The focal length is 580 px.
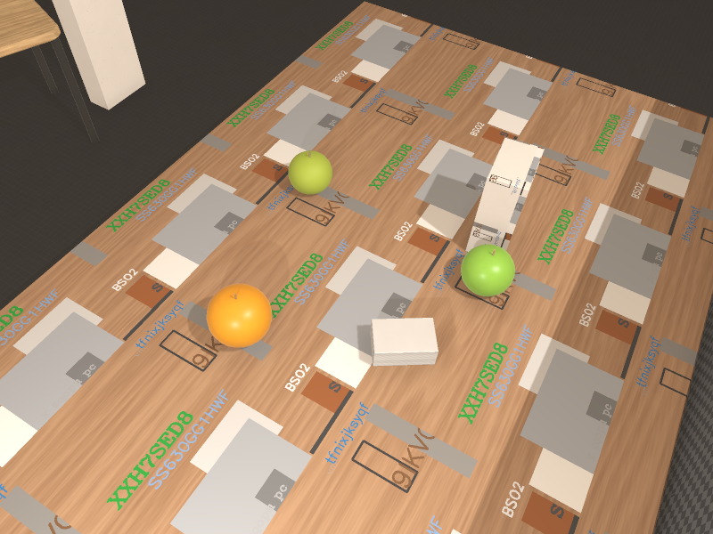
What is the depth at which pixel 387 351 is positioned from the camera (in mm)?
740

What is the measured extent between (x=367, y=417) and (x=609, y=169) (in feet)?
2.08

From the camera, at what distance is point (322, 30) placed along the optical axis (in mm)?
2774

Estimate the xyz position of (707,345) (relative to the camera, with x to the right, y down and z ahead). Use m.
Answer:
(0.492, 0.111, 0.819)

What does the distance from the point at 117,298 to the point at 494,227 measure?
54.0 centimetres

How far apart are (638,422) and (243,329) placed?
508 mm

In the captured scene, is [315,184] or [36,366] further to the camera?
[315,184]

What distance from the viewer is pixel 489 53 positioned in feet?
4.03

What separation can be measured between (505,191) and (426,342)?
8.91 inches

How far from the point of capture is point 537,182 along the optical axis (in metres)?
0.99

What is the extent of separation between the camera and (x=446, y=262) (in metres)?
0.88

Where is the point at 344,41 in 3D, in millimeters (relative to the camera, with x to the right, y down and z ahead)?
(-25, -478, 1235)

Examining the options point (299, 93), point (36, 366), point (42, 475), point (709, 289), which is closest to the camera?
point (42, 475)

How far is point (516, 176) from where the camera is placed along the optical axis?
0.77 m

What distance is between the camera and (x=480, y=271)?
79.5 cm

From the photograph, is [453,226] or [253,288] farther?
[453,226]

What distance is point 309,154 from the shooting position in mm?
906

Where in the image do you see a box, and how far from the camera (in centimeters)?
(403, 342), 74.9 centimeters
